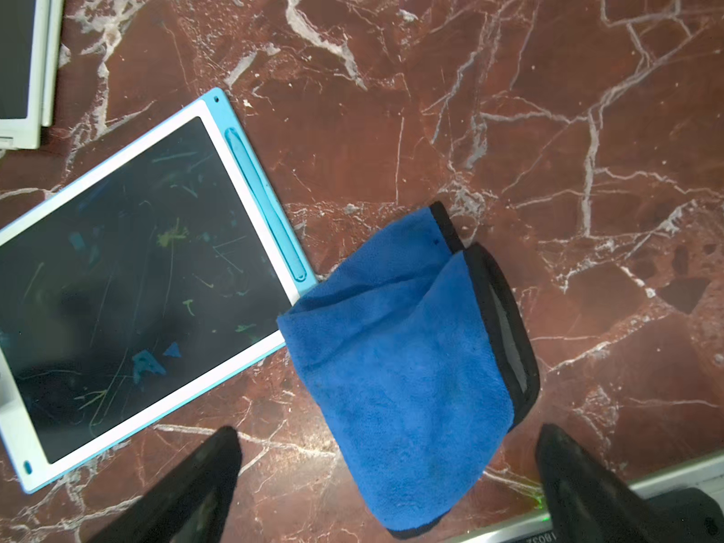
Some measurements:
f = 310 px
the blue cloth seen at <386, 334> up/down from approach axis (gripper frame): Down 3 centimetres
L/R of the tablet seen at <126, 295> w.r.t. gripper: Left
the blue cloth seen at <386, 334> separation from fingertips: 10 centimetres
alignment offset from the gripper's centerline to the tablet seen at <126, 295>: Left 21 centimetres, down 4 centimetres
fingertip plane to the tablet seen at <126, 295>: 14 centimetres
